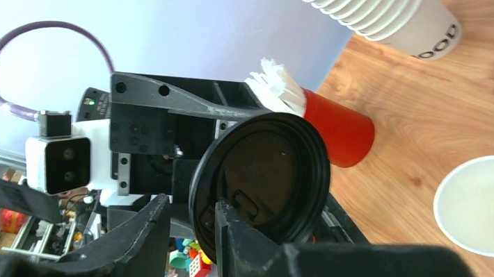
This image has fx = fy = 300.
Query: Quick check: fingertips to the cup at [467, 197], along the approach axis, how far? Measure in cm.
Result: Approximately 7.5 cm
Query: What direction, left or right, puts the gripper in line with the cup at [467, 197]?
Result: Right
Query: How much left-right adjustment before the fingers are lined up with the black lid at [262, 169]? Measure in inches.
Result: Right by 1.5 in
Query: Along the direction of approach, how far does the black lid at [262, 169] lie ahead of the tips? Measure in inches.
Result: Approximately 0.9 in
